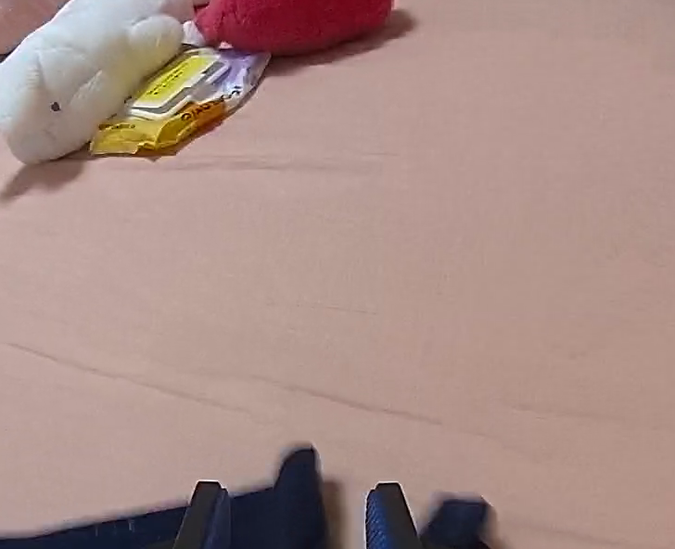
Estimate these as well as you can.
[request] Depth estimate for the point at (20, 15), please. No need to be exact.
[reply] Approximately 0.74 m.
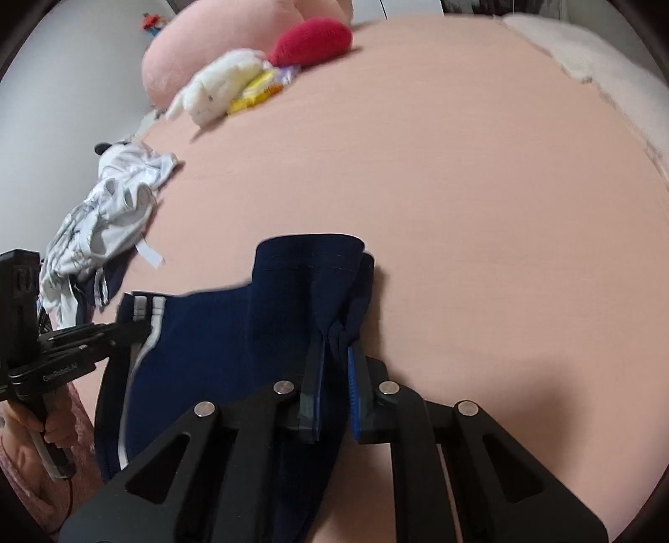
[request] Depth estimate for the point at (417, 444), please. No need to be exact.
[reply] Approximately 0.05 m.
